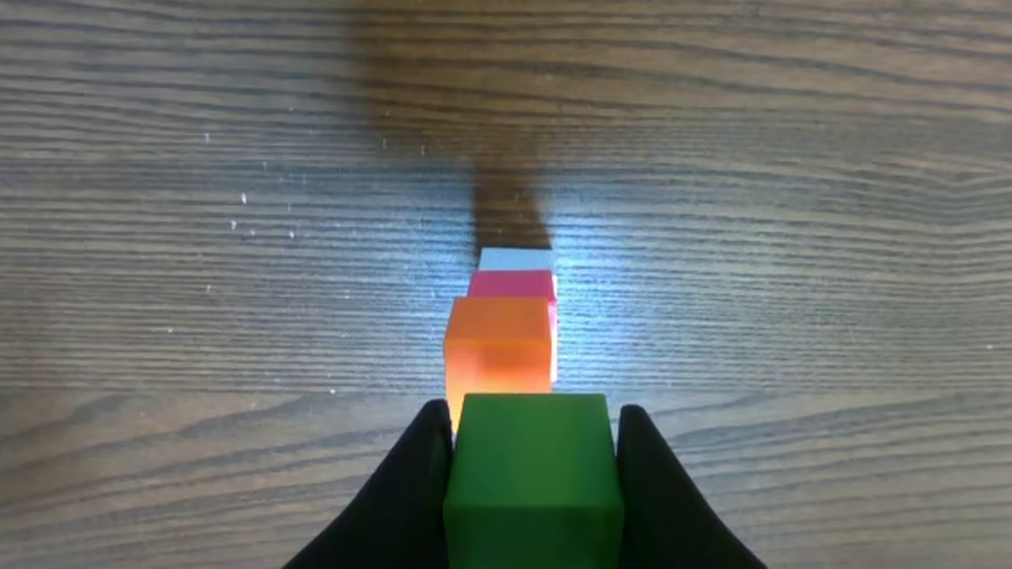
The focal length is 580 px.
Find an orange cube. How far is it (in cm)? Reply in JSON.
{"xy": [496, 339], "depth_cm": 14.3}
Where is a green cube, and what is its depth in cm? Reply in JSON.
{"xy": [531, 501], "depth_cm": 7.4}
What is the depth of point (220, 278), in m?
0.213
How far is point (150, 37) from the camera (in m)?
0.186
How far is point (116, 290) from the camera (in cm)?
21.3
